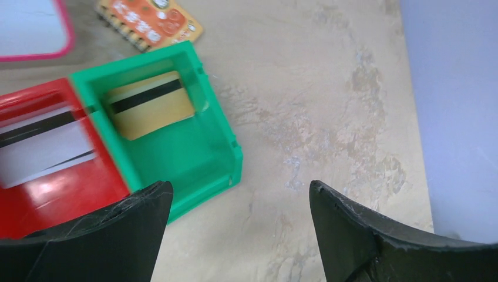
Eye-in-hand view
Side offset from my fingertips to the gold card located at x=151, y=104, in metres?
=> 0.113 to the left
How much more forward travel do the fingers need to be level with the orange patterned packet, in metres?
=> 0.242
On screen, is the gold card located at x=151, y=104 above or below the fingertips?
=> above
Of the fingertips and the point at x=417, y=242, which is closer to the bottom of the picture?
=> the point at x=417, y=242
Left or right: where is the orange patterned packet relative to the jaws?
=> left
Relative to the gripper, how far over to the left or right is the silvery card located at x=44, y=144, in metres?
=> 0.211 to the left
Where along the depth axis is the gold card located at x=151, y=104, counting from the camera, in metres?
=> 0.302
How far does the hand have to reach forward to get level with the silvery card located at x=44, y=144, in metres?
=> 0.095
